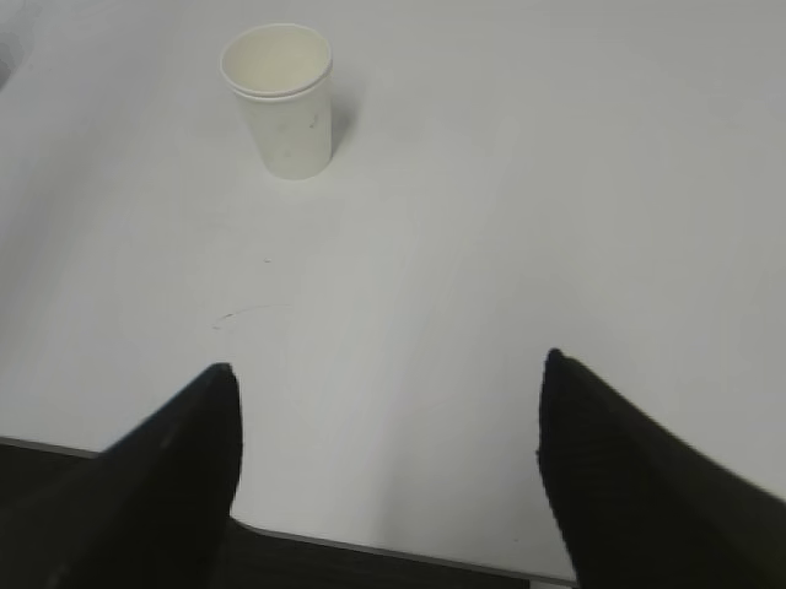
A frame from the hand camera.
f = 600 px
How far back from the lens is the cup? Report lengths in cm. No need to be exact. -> 38 centimetres
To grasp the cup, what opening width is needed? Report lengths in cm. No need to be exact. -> 6 centimetres
